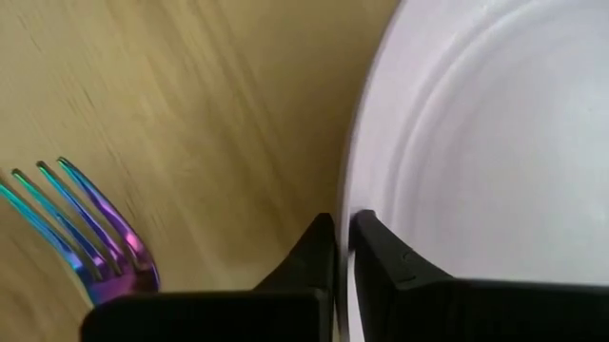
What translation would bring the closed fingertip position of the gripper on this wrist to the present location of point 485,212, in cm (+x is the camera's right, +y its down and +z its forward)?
(5.6, -0.3, 0.8)

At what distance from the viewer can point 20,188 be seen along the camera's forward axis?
0.09 metres

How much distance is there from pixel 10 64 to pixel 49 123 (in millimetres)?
18

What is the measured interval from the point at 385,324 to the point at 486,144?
0.08 metres

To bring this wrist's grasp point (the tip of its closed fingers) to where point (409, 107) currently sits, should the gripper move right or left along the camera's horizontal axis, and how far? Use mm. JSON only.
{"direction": "right", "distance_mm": 22}

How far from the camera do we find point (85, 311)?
9.8 cm

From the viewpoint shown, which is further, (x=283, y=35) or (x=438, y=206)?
(x=438, y=206)

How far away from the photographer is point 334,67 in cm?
9.5

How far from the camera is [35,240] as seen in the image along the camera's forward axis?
0.303 feet

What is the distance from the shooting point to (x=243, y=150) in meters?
0.10

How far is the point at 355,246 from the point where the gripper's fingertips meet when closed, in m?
0.03

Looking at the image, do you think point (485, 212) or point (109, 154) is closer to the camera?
point (109, 154)

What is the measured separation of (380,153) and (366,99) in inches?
0.74

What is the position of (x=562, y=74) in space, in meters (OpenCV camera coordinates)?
(0.091, -0.035, 0.110)

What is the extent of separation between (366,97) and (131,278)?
9.4 cm

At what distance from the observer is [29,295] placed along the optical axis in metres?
0.10

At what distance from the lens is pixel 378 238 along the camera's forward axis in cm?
7.9

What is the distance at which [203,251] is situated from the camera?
9.9 cm

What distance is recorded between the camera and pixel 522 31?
105mm

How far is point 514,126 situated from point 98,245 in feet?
0.48

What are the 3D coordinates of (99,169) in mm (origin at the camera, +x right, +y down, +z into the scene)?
(-63, -1, 91)

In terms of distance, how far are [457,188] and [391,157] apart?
0.03 m

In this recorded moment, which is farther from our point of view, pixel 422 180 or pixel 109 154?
pixel 422 180

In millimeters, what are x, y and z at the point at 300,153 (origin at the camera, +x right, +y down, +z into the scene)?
(-3, -6, 98)

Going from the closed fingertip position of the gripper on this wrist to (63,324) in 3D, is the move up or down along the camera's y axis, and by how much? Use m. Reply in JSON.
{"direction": "down", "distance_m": 0.030}
